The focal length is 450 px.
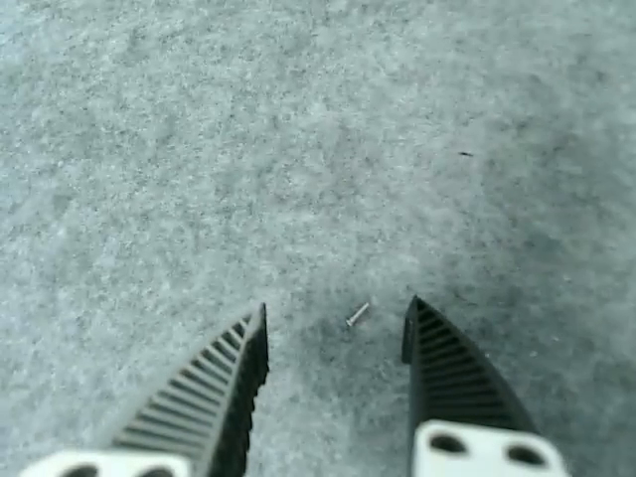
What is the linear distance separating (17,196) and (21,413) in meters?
0.085

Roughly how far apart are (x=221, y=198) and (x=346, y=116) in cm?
5.6

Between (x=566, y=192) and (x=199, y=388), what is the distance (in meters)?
0.128

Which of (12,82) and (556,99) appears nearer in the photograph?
(556,99)

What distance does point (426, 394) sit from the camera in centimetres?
9.0

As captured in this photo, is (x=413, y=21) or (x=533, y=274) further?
(x=413, y=21)

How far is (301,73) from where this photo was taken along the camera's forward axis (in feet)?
0.575

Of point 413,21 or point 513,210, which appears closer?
point 513,210

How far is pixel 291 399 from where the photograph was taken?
0.145 meters

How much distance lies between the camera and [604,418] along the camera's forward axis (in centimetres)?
12.9

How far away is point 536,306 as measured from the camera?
0.460ft

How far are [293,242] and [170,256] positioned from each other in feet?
0.153

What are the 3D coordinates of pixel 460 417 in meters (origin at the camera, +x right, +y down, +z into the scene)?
(0.026, 0.033, 0.082)

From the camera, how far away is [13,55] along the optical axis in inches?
8.02

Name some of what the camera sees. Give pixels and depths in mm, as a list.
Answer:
- tiny metal pin [357,315]: 149 mm

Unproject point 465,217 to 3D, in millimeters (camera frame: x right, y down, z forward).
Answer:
(50, -8, 151)

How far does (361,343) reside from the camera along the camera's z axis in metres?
0.146

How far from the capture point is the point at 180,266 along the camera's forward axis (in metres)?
0.164
